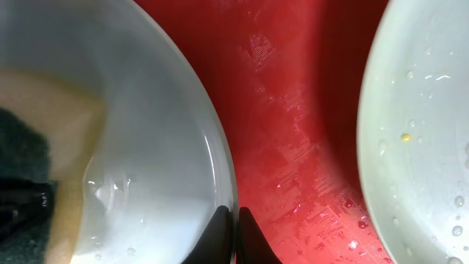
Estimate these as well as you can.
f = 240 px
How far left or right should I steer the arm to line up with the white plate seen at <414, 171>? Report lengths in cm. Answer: Approximately 6.9 cm to the right.
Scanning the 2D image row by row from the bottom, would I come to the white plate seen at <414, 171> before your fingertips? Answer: No.
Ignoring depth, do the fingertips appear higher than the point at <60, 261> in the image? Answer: Yes.
